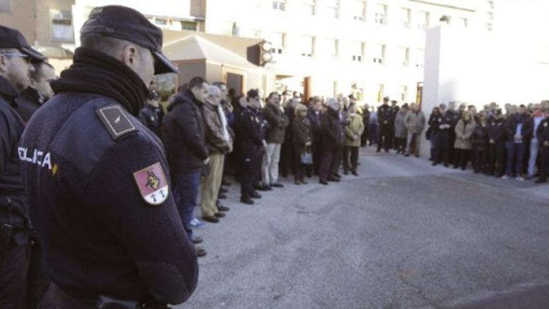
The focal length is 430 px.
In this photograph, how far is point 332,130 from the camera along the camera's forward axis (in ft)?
32.3

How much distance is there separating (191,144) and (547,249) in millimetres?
4872

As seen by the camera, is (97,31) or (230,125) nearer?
(97,31)

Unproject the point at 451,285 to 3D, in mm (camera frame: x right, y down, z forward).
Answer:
(1810, 1336, 4379)

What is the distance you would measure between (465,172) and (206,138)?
897 centimetres

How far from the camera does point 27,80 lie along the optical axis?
283 cm

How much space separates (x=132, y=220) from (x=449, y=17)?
143 feet

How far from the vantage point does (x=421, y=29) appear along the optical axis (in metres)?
37.7

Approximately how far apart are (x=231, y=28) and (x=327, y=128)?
866 inches

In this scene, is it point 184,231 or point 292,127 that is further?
point 292,127

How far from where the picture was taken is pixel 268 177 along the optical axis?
30.0ft

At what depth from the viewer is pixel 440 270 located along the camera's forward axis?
4.79m

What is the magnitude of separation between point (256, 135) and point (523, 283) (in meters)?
4.71

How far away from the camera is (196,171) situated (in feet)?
17.6

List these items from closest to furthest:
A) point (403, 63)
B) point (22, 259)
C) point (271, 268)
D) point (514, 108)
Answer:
point (22, 259)
point (271, 268)
point (514, 108)
point (403, 63)

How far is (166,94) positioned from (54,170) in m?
6.52

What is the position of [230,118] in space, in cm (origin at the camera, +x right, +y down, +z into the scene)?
(-88, -73, 862)

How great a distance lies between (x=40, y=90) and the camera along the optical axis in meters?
3.30

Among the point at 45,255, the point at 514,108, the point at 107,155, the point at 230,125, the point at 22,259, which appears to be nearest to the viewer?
the point at 107,155

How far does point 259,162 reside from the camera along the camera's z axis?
8453 millimetres

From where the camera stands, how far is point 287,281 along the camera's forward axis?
171 inches

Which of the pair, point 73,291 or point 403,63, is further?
point 403,63

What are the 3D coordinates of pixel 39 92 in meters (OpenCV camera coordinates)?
(-1.75, -0.46, 3.20)
